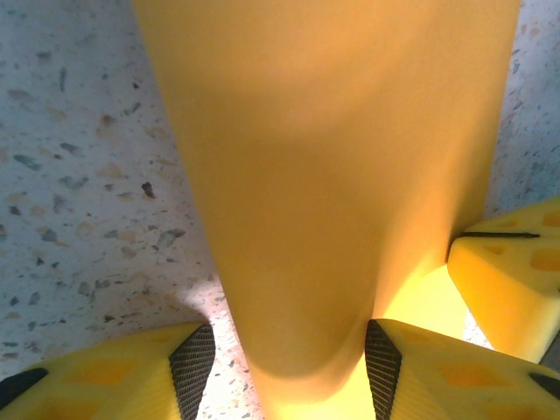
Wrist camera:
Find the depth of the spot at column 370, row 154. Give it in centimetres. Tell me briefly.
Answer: The estimated depth of the spot at column 370, row 154 from the camera is 8.2 cm.
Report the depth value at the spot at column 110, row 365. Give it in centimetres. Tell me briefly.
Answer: The camera sees the spot at column 110, row 365 at a depth of 6.7 cm.
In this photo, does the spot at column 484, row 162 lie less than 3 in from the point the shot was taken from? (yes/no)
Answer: no
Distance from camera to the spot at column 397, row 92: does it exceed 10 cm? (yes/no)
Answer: no
